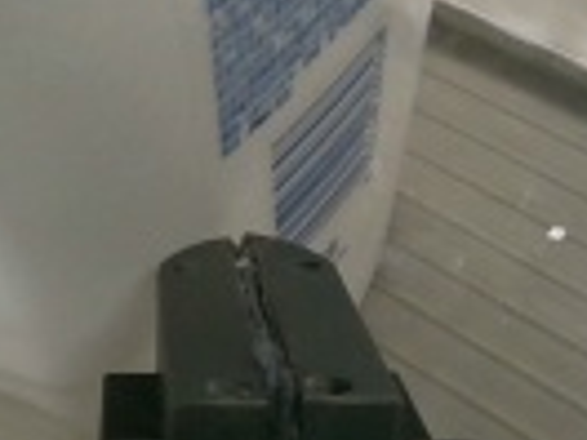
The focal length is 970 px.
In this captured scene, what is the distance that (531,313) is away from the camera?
184 millimetres

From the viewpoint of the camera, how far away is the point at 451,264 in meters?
0.190

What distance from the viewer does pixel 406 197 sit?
197 millimetres

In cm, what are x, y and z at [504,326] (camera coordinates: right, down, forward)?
(3.8, 2.0, 18.3)

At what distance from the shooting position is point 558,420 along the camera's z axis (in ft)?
0.568

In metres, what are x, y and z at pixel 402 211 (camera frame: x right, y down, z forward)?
(0.021, -0.002, 0.195)

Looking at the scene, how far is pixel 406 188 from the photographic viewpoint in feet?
0.651

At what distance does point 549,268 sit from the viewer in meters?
0.190

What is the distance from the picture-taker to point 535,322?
0.601 feet

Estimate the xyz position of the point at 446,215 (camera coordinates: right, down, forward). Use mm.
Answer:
(29, -1, 195)

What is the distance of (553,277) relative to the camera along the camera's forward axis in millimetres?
189

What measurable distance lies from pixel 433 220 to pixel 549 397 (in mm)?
40

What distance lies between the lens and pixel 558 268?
0.622 feet
